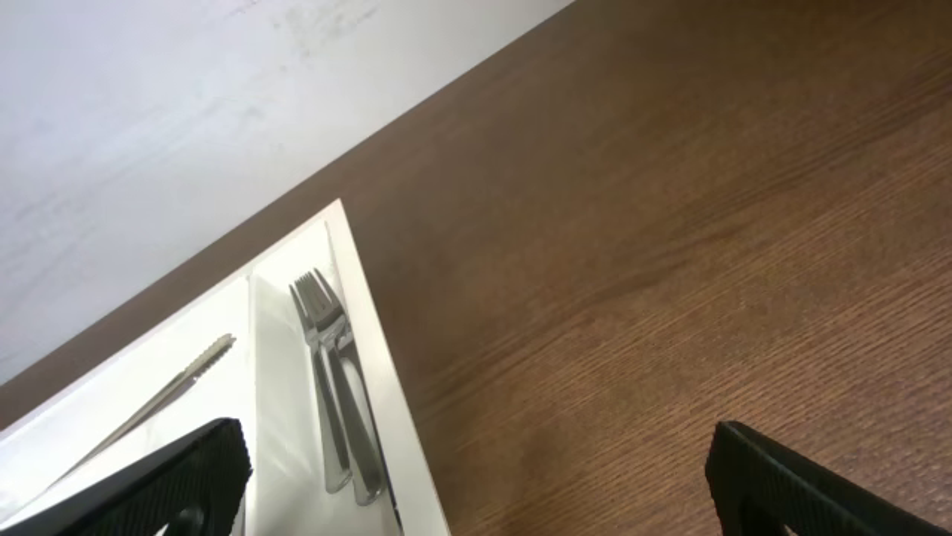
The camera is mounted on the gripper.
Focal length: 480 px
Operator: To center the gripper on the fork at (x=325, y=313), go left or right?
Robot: left
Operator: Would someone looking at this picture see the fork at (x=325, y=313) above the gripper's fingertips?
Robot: yes
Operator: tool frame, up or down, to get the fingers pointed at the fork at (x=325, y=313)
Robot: down
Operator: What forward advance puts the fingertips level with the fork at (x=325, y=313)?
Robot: ~235 mm
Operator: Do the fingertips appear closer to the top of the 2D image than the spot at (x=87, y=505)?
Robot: yes
